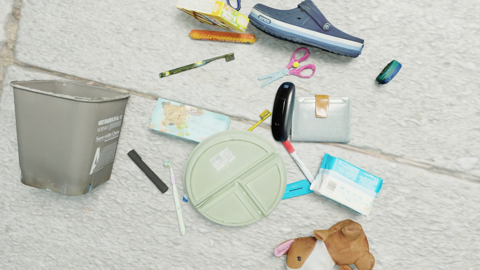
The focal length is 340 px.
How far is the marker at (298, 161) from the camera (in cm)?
78.6
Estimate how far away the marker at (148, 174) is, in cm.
83.7
